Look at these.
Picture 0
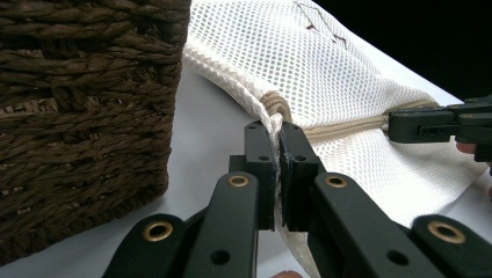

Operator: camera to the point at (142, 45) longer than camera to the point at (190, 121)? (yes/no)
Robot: No
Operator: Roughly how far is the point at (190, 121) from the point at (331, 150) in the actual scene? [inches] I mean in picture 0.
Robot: 4.0
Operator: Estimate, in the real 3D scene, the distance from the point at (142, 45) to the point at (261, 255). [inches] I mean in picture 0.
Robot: 4.3
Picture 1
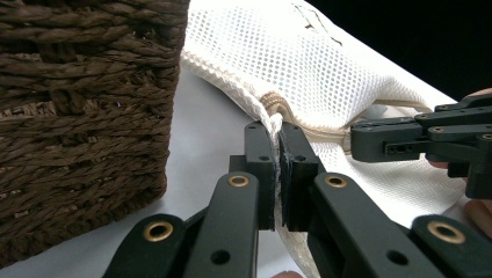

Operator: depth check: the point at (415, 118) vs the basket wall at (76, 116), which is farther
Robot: point at (415, 118)
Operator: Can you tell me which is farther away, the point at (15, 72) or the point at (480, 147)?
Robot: point at (480, 147)
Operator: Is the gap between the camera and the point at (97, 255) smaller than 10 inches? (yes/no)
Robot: Yes
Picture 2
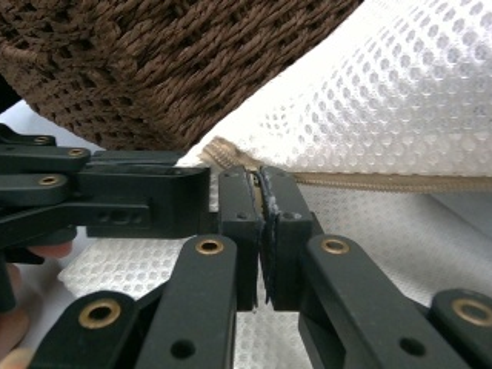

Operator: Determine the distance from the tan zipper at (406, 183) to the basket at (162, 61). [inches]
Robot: 4.0
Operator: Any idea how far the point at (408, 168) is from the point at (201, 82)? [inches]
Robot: 3.9
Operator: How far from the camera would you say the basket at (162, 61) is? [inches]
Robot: 5.3
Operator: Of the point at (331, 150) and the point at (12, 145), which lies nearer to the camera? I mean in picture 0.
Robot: point at (12, 145)
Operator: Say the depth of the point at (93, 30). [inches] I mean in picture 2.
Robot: 4.6
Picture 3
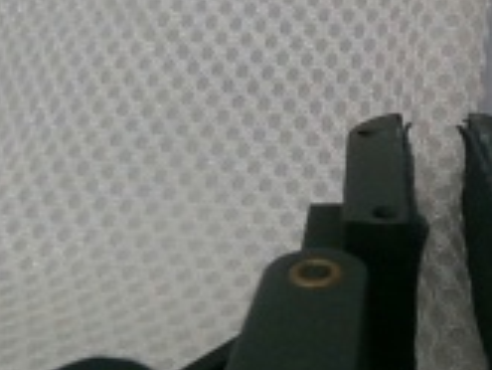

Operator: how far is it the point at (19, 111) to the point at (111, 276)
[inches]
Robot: 1.9
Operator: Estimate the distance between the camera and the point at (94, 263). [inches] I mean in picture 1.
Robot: 4.1
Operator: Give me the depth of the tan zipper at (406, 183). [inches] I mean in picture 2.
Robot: 3.3
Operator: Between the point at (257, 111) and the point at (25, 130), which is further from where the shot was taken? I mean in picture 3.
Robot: point at (25, 130)
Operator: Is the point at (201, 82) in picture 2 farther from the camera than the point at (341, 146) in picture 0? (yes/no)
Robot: No
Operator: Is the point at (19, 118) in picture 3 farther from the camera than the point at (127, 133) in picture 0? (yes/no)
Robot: Yes
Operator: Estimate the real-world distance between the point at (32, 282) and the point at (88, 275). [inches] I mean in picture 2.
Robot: 3.6
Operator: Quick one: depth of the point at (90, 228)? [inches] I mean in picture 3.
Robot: 4.7
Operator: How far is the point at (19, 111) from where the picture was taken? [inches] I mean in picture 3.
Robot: 5.6
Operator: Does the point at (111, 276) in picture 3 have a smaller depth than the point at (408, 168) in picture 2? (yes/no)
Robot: No
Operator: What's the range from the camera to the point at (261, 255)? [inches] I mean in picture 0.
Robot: 5.0
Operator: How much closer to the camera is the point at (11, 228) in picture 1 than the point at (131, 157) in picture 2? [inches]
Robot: 1.2
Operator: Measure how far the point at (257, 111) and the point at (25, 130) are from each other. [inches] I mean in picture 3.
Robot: 1.9
